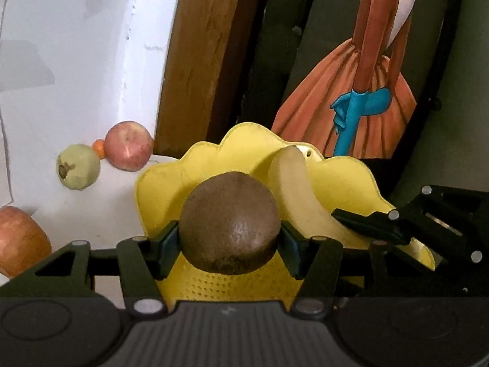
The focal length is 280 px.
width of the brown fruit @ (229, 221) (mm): 52
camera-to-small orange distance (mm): 354
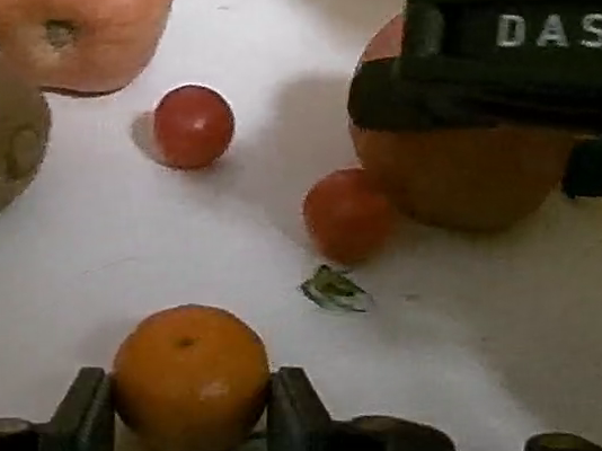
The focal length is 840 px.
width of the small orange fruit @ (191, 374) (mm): 29
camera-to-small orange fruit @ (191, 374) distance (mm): 147
